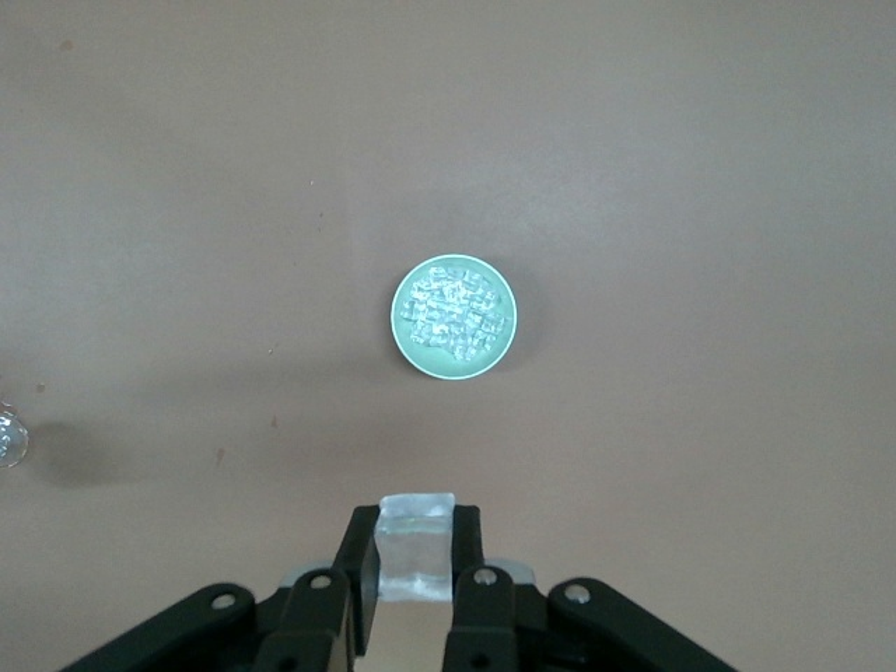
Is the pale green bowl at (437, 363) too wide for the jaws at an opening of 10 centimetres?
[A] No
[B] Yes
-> B
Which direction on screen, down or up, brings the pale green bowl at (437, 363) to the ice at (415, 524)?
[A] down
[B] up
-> A
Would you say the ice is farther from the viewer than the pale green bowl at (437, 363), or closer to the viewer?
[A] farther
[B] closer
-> B
